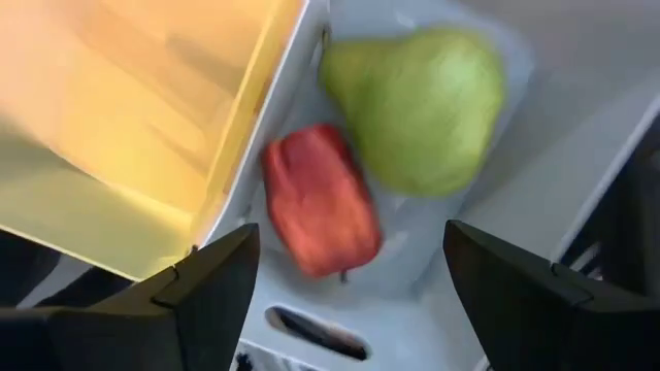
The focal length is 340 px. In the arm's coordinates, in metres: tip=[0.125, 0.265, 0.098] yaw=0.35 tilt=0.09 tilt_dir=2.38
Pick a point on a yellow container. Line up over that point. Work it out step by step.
Yellow container: at (136, 76)
Where the gripper would land: (355, 194)
Offset right in the picture ≈ -0.129 m
Offset up in the picture ≈ 0.054 m
Picture right, in the arm's axes = (cos(yaw), sin(yaw)) = (cos(0.35), sin(0.35)) = (0.939, 0.343)
Picture up, in the arm's axes = (-sin(yaw), cos(yaw)) = (-0.343, 0.939)
Move = offset right * picture right + offset up * picture up = -0.129 * (0.939, 0.343) + 0.054 * (-0.343, 0.939) = (-0.140, 0.006) m
New position = tip + move = (0.125, 0.265) + (-0.140, 0.006) = (-0.015, 0.271) m
Length of the move = sqrt((-0.140)^2 + 0.006^2) = 0.140 m
Lined up to begin with (within 0.02 m)? 0.140 >= 0.02, so no
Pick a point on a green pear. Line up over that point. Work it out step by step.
Green pear: at (416, 88)
Where the gripper would land: (355, 194)
Offset right in the picture ≈ 0.024 m
Offset up in the picture ≈ 0.048 m
Picture right, in the arm's axes = (cos(yaw), sin(yaw)) = (cos(0.35), sin(0.35)) = (0.939, 0.343)
Picture up, in the arm's axes = (-sin(yaw), cos(yaw)) = (-0.343, 0.939)
Move = offset right * picture right + offset up * picture up = 0.024 * (0.939, 0.343) + 0.048 * (-0.343, 0.939) = (0.006, 0.053) m
New position = tip + move = (0.125, 0.265) + (0.006, 0.053) = (0.131, 0.318) m
Length of the move = sqrt(0.006^2 + 0.053^2) = 0.053 m
Lined up to begin with (within 0.02 m)? 0.053 >= 0.02, so no
